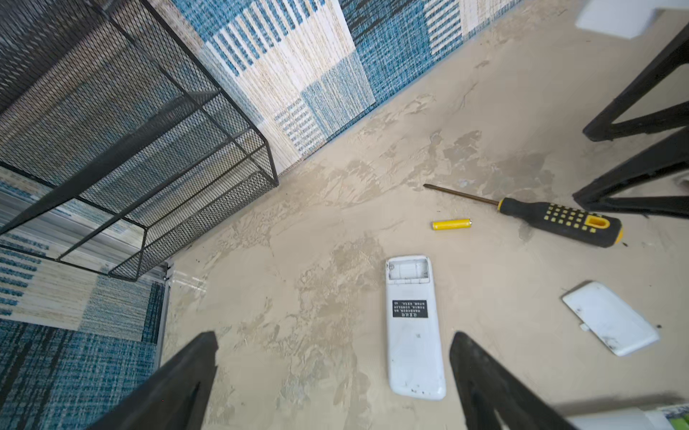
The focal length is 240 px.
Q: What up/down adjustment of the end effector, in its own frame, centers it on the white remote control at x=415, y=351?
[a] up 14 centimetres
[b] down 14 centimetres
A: [b]
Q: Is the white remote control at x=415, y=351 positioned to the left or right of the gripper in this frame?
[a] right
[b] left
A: [a]
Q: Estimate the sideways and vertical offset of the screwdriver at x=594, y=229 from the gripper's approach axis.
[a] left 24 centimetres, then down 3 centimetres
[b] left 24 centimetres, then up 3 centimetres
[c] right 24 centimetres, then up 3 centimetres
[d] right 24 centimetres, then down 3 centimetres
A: [d]
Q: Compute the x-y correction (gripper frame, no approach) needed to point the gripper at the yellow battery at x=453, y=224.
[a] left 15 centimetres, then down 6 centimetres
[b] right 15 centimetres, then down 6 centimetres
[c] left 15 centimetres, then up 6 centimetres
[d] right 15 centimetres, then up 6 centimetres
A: [b]
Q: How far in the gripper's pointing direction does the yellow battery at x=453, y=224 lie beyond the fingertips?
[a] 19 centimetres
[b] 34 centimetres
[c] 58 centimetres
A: [a]
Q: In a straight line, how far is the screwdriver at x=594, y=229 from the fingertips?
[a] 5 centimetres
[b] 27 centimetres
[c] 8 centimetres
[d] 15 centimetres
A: [b]
